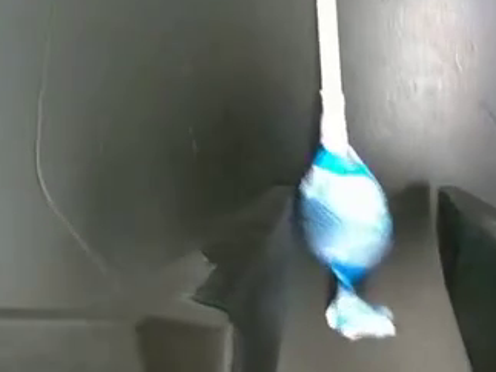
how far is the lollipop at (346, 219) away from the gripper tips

Roughly 0.7 cm.

